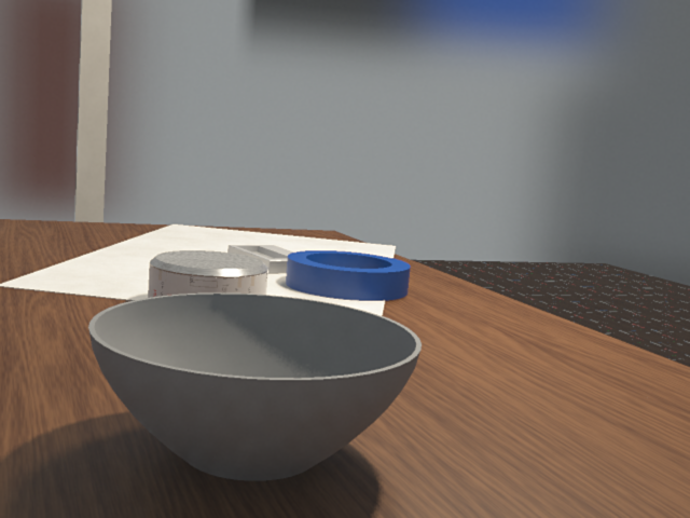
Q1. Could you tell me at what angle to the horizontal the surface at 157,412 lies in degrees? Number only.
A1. 59

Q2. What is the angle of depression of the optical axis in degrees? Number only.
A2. 9

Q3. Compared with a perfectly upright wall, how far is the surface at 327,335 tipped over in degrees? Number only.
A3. 26

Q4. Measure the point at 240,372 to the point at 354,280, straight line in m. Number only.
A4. 0.276

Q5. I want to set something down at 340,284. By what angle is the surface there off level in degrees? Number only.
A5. 90

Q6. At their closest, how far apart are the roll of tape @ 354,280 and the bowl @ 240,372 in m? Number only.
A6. 0.252

